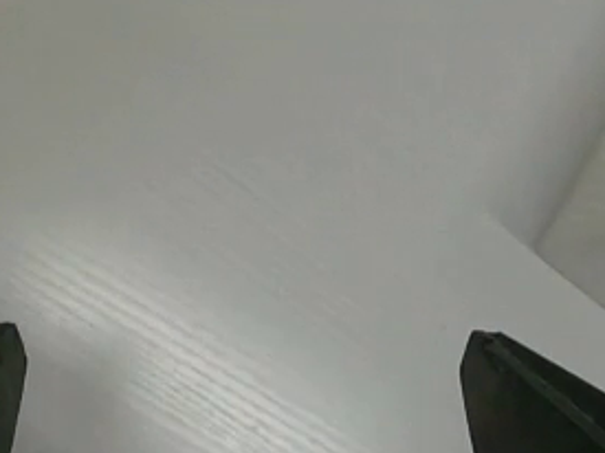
Operator: Report the depth value at point 438,119. Use cm.
Robot: Somewhere near 42.4 cm.
Operator: Camera distance of point 421,304, in cm?
Robot: 40.9 cm.
Operator: Determine whether point 427,267 is located at a distance greater than 80 cm from the camera.
Robot: nope
